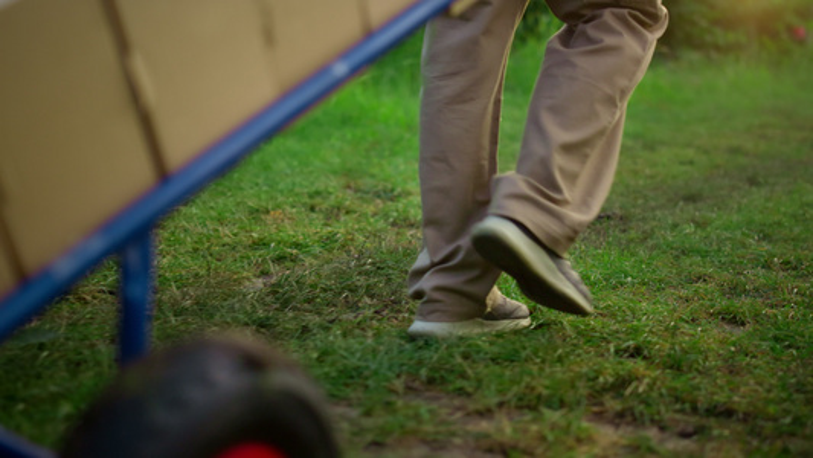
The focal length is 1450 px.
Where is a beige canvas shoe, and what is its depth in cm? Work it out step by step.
Position in the image: (479, 325)
Opposite edges: (408, 333), (528, 310)
Apparent size = √((528 − 408)² + (333 − 310)²) = 122 px
True size ≈ 25.0 cm
Distance = focal length × true size / apparent size = 1450 × 25.0 / 122 = 297.1 cm
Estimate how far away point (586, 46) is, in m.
2.749
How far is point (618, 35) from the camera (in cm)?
273.9
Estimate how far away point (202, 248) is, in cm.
353.5
